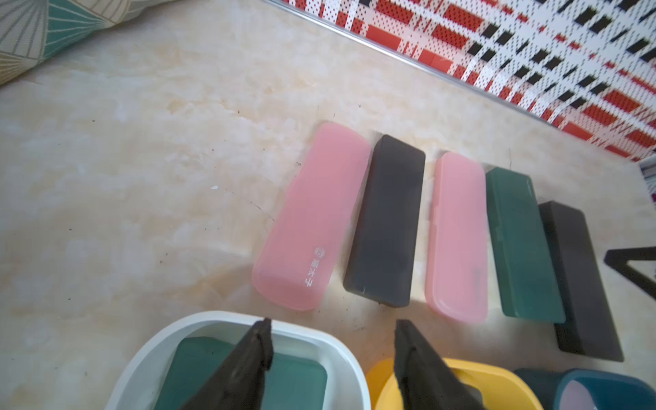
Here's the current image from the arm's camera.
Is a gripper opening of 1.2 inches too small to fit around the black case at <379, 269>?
yes
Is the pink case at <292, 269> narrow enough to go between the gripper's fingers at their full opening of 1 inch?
no
